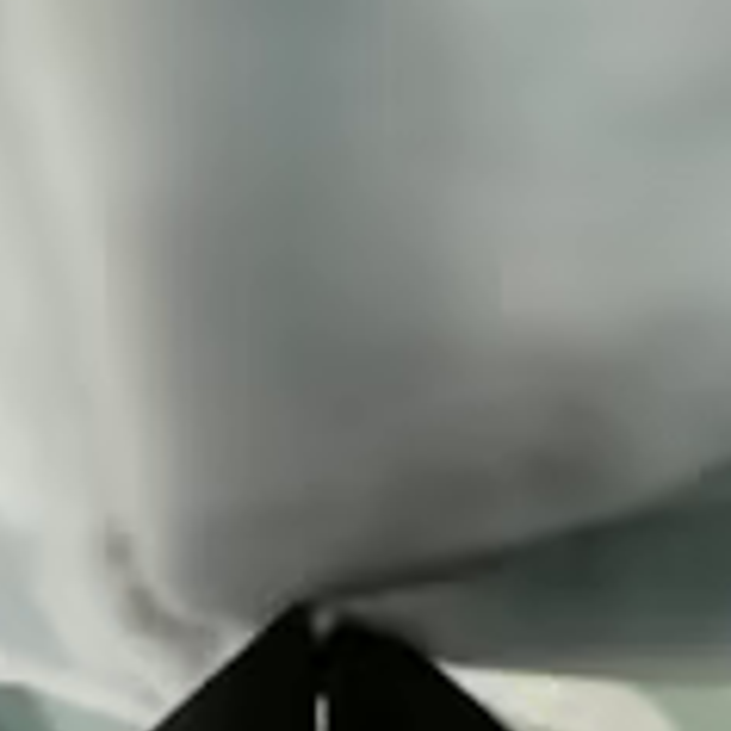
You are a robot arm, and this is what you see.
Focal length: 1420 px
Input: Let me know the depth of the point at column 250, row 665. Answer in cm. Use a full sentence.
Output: Seen from the camera, the point at column 250, row 665 lies at a depth of 17 cm.
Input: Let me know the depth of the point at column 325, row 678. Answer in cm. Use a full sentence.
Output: Seen from the camera, the point at column 325, row 678 lies at a depth of 17 cm.
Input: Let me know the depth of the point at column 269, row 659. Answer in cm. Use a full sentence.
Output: Seen from the camera, the point at column 269, row 659 lies at a depth of 17 cm.
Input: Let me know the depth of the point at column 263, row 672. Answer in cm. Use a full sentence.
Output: Seen from the camera, the point at column 263, row 672 lies at a depth of 16 cm.
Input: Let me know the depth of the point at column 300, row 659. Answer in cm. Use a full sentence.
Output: Seen from the camera, the point at column 300, row 659 lies at a depth of 17 cm.
